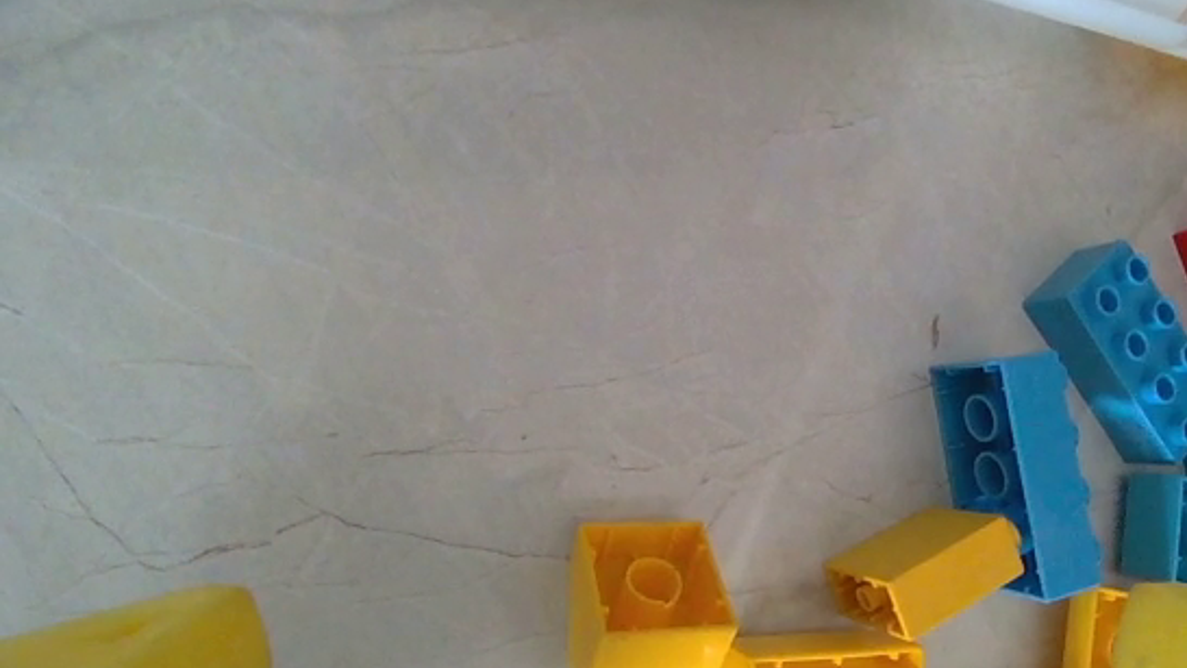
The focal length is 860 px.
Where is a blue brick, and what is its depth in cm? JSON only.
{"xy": [1142, 375], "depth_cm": 25.5}
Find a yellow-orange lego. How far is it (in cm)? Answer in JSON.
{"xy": [655, 629], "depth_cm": 18.3}
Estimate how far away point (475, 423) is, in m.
0.20
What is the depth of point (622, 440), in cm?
21.7
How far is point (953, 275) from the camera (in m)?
0.26
